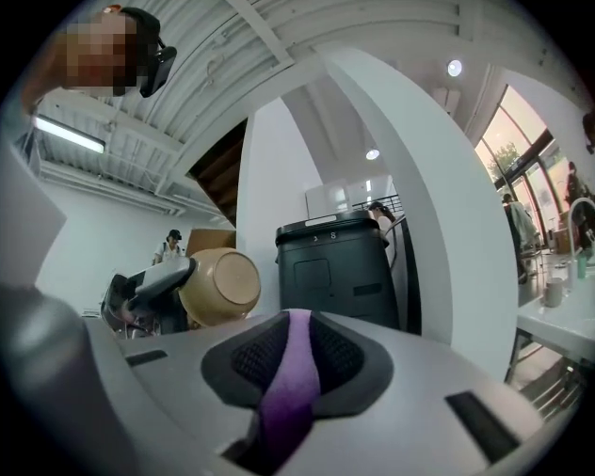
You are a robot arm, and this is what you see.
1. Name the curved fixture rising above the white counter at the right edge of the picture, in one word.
Faucet
2. How far does the camera sit from the bin at (x=345, y=271)? Use a full sentence.
The camera sees the bin at (x=345, y=271) at a depth of 0.55 meters.
3. What is the distance between the camera and the spot at pixel (x=346, y=301)? Use a full sentence.
From where the picture was taken, the spot at pixel (x=346, y=301) is about 0.52 meters away.
4. distance from camera to the spot at pixel (x=373, y=150)? Use a full sentence.
The camera is separated from the spot at pixel (x=373, y=150) by 4.13 meters.
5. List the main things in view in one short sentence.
There is a gripper holding something purple, a dark bin, a tan round container, a white pillar, a sink faucet, ceiling lights and a few people.
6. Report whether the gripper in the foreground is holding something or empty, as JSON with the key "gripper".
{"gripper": "holding something"}
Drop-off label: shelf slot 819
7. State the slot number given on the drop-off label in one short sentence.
The drop-off label gives shelf slot 819.
